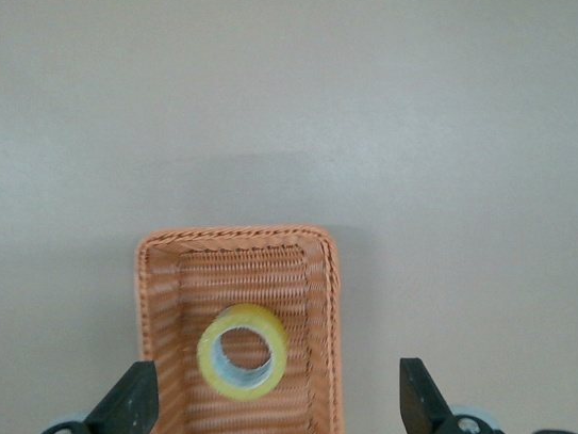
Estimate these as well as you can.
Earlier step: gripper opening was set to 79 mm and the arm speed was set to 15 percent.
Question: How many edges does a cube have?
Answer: A cube has twelve edges.

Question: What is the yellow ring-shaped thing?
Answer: It is a roll of tape.

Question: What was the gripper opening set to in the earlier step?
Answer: The gripper opening was set to 79 mm.

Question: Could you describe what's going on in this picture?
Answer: A woven, orange-brown basket holding a roll of yellow tape rests on a plain, pale grey surface. Dark gripper parts reach in from the bottom edge, one on either side of the basket.

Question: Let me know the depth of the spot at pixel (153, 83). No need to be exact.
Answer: It's 55 centimetres away.

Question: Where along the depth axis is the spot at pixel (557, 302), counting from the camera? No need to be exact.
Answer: Around 55 centimetres.

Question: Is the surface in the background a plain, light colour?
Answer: Yes, it's plain light grey.

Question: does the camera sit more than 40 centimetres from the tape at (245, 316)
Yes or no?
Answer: yes

